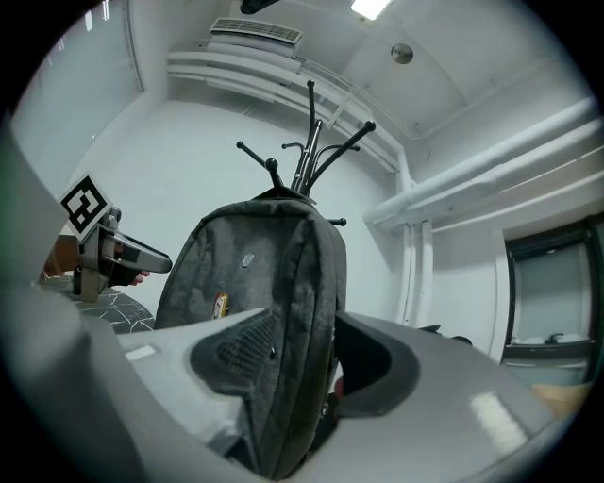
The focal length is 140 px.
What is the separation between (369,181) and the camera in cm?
155.6

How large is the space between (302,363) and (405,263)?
1.399m

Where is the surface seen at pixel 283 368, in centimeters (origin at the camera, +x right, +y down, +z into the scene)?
(-2.0, 13.1, 11.5)

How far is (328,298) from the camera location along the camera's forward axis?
119mm

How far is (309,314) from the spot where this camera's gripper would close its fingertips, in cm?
2.0

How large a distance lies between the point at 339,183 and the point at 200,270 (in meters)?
1.409

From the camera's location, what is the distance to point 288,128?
4.180 feet

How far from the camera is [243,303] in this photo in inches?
6.86

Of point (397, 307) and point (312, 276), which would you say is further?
point (397, 307)

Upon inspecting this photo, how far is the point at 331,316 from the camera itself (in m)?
0.115

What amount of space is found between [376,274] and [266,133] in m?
1.761

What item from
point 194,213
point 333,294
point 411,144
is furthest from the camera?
point 411,144

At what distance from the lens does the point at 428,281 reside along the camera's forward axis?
2.946ft

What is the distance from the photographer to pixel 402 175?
108.1 centimetres

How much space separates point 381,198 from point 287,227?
1777 mm

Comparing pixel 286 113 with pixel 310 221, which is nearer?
pixel 310 221

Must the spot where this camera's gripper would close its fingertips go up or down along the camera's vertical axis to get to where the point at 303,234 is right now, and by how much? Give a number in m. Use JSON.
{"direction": "up", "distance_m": 0.059}

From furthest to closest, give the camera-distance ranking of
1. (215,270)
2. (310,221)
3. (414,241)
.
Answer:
(414,241) > (215,270) > (310,221)

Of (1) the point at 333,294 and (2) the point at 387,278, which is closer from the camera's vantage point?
(1) the point at 333,294

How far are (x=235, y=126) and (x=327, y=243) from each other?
5.115 feet

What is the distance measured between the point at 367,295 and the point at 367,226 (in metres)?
0.686

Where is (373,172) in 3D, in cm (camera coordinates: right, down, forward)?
(90.4, -86.6, 162.3)

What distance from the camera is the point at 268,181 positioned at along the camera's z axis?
108.6 centimetres

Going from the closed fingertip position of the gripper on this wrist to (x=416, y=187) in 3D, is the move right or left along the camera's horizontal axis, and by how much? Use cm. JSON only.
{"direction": "right", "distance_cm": 88.7}

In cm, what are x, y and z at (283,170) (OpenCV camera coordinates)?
(-16.7, -60.0, 115.7)

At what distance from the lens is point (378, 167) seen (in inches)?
66.11

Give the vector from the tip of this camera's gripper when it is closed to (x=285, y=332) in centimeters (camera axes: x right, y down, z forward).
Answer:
(-1.1, 4.6, 2.8)
